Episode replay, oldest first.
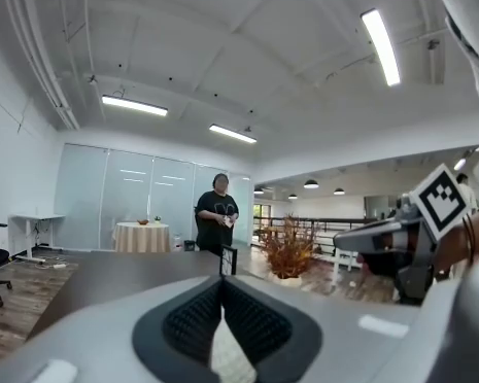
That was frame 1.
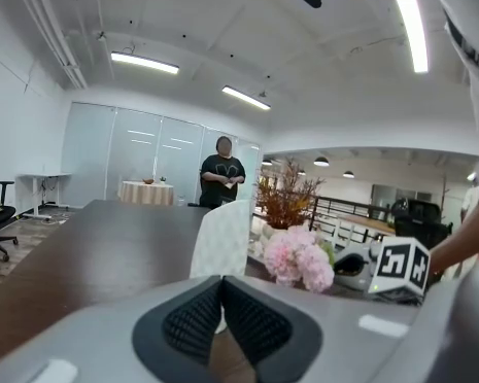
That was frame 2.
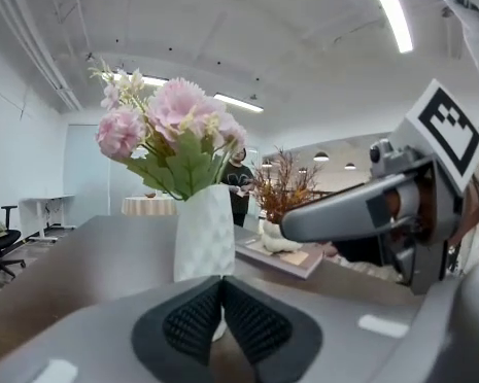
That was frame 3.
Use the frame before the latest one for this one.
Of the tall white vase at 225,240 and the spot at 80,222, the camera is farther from the spot at 80,222.
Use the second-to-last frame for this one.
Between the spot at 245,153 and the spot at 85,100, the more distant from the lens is the spot at 245,153.
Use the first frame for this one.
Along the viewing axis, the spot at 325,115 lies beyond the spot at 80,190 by 133 centimeters.
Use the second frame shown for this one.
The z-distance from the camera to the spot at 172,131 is 335 centimeters.
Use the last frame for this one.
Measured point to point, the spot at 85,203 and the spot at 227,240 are 396 centimeters apart.
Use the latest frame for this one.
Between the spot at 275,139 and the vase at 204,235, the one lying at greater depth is the spot at 275,139.
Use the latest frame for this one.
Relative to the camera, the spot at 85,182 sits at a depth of 237 centimeters.
